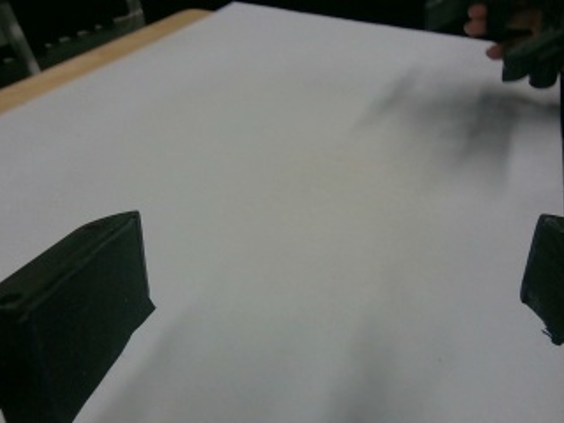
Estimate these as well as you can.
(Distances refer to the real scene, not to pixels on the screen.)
**Question:** Distance between the spot at (499,277) and the spot at (466,50) please
**Answer:** Around 385 mm.

**Question:** Can you tell how far the spot at (244,221) is from the camera?
**Answer:** Around 275 mm.

**Question:** distance from camera to the spot at (499,277)?
**Answer:** Around 234 mm.

**Question:** How far into the scene is the spot at (466,50), counting from the camera?
**Answer:** Around 499 mm.

**Question:** Can you tell me whether the spot at (533,101) or the spot at (191,270) is closer to the camera?
**Answer:** The spot at (191,270).

